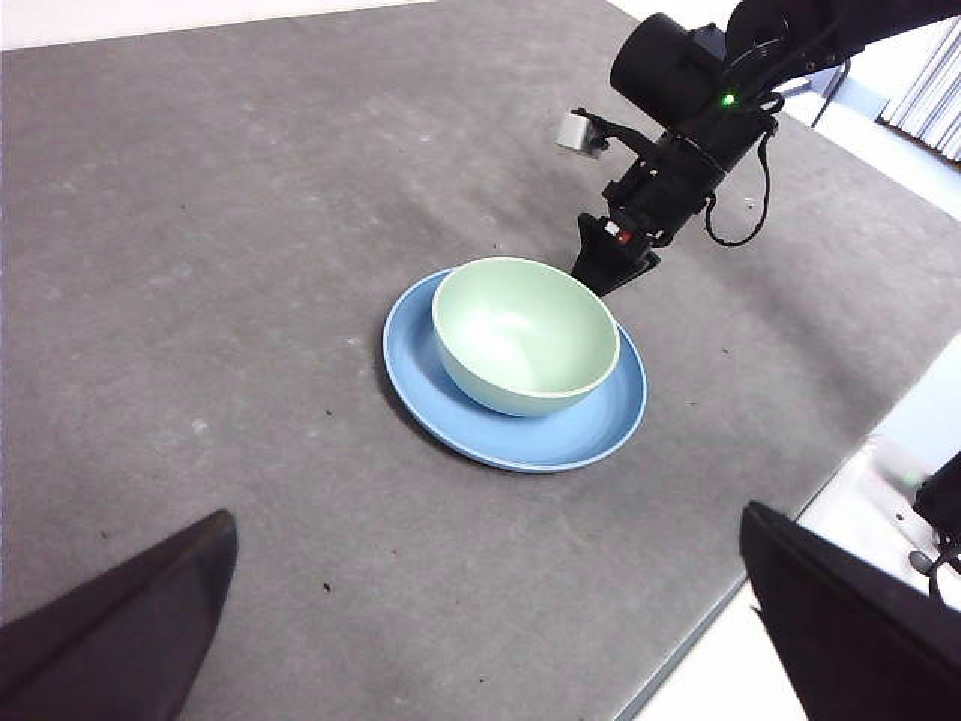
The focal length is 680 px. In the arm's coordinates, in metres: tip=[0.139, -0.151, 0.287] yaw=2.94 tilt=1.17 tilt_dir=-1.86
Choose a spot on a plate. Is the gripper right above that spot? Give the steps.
Plate: pixel (451, 413)
Where the gripper would land: below the image
Offset right in the image ≈ 0.020 m
Offset up in the image ≈ 0.248 m
Image right, in the arm's axes = (cos(yaw), sin(yaw)) = (cos(2.94), sin(2.94)) = (-0.980, 0.200)
Image up, in the arm's axes = (-sin(yaw), cos(yaw)) = (-0.200, -0.980)
Move = offset right * image right + offset up * image up = 0.020 * (-0.980, 0.200) + 0.248 * (-0.200, -0.980) = (-0.069, -0.239) m
Target = tip + move = (0.139, -0.151) + (-0.069, -0.239) = (0.070, -0.390) m
Length of the move = sqrt((-0.069)^2 + (-0.239)^2) = 0.249 m
Lined up (within 0.02 m)? 0.249 >= 0.02, so no
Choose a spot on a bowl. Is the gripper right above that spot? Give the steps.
Bowl: pixel (526, 335)
Where the gripper would land: below the image
Offset right in the image ≈ 0.076 m
Offset up in the image ≈ 0.337 m
Image right, in the arm's axes = (cos(yaw), sin(yaw)) = (cos(2.94), sin(2.94)) = (-0.980, 0.200)
Image up, in the arm's axes = (-sin(yaw), cos(yaw)) = (-0.200, -0.980)
Move = offset right * image right + offset up * image up = 0.076 * (-0.980, 0.200) + 0.337 * (-0.200, -0.980) = (-0.142, -0.315) m
Target = tip + move = (0.139, -0.151) + (-0.142, -0.315) = (-0.003, -0.466) m
Length of the move = sqrt((-0.142)^2 + (-0.315)^2) = 0.346 m
Lined up (within 0.02 m)? 0.346 >= 0.02, so no
